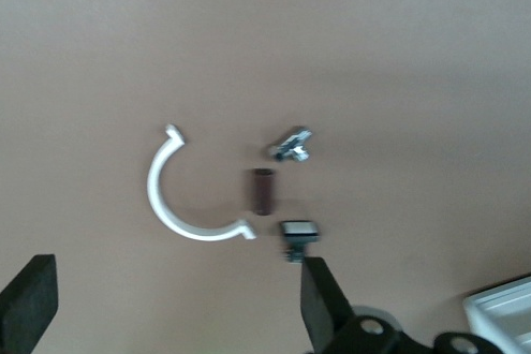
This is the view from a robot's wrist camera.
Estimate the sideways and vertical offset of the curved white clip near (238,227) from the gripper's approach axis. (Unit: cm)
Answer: The gripper should go 5.8 centimeters right and 12.6 centimeters down.
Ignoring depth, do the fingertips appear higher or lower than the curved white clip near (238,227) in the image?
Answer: In the image, the fingertips appear lower than the curved white clip near (238,227).
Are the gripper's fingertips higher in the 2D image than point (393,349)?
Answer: Yes.
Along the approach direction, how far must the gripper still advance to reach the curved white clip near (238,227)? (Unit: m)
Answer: 0.421 meters in the pointing direction.
